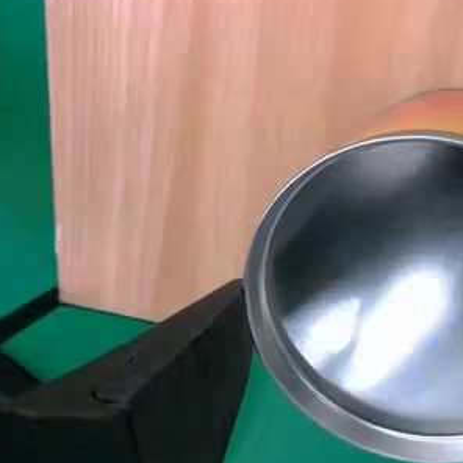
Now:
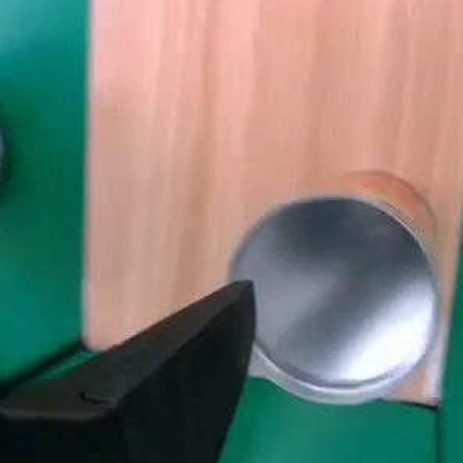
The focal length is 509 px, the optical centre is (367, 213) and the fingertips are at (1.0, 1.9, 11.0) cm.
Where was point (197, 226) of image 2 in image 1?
[192, 158]
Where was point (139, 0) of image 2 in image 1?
out of view
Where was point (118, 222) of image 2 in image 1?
[89, 153]
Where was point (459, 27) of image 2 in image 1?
out of view
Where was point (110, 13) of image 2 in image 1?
out of view
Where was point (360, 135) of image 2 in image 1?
[407, 45]
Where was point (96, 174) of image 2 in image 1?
[57, 89]
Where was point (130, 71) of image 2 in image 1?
out of view
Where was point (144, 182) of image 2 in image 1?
[118, 101]
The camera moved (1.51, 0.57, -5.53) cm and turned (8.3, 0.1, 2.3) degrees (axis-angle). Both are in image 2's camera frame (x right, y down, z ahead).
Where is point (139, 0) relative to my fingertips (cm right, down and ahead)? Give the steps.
Match in image 1: out of view, so can't triangulate
Estimated depth ≈ 24.7 cm
Right of the camera ≈ -11.2 cm
Down from the camera ≈ -10.5 cm
Offset = (right, down, depth) − fingertips = (-11.2, -10.5, 24.7) − (1.0, 1.9, 11.0) = (-12.2, -12.4, 13.7) cm
Between the fingers? no
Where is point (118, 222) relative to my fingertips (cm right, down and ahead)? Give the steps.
Match in image 1: (89, 153)
Lens distortion: small
With the camera's turn undone = (89, 153) rotated by (-8.3, -0.1, -2.3) degrees = (89, 238)
Parallax in x = 89 − 118 = -29 px
Pixels from centre = 89 − 367 = -278 px
Depth = (focal length × move right − pixels from centre × move ahead) / parallax = (509 × 1.51 − (-278) × (-5.53)) / (-29) = (768.59 − 1537.34) / (-29) = -768.75 / (-29) = 26.5 cm
Right of the camera = (x − centre x) × depth / focal length = (118 − 367) × 26.5 / 509 = -13.0 cm
Down from the camera = (y − centre y) × depth / focal length = (222 − 213) × 26.5 / 509 = 0.5 cm
Offset = (right, down, depth) − fingertips = (-13.0, 0.5, 26.5) − (1.0, 1.9, 11.0) = (-14.0, -1.4, 15.5) cm
Between the fingers? no
